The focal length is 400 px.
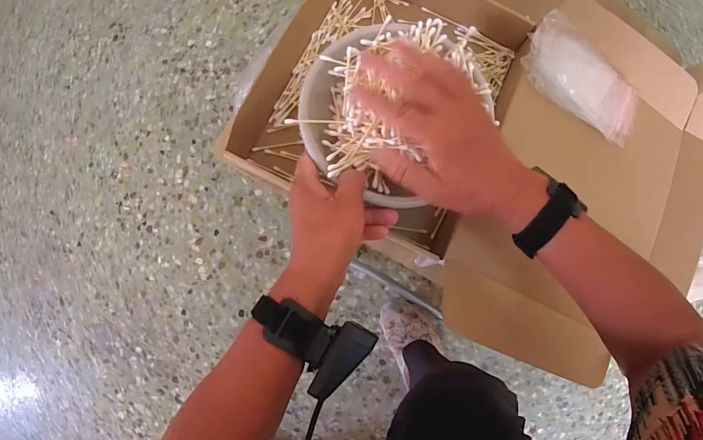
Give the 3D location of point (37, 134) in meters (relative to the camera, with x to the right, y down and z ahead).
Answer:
(-0.820, -0.219, 0.773)

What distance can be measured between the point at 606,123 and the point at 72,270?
3.426 feet

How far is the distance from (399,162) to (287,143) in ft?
0.740

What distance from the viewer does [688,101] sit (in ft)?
1.247

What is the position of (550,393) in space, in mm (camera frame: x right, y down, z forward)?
(428, 378, 723)

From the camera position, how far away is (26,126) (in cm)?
77.3

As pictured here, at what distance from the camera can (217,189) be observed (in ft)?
2.491

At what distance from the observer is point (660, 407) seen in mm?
191

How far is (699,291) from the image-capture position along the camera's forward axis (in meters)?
0.433

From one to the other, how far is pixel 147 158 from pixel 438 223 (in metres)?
0.629

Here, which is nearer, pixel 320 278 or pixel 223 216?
pixel 320 278

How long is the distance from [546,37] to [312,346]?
421 millimetres

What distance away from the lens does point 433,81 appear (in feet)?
0.985

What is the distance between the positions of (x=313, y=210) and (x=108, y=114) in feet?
2.426

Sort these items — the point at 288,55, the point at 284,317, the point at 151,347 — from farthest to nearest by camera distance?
the point at 151,347 → the point at 288,55 → the point at 284,317

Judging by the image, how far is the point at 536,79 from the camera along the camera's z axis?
0.396 metres

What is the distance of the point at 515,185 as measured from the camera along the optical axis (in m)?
0.295

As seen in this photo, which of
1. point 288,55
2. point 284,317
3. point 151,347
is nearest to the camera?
point 284,317

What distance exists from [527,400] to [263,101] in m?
0.764

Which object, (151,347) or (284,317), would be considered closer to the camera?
(284,317)

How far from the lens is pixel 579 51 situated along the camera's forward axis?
0.391 meters

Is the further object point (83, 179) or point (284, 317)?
point (83, 179)

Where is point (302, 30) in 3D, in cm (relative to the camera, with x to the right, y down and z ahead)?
(-6.6, -24.3, 46.8)
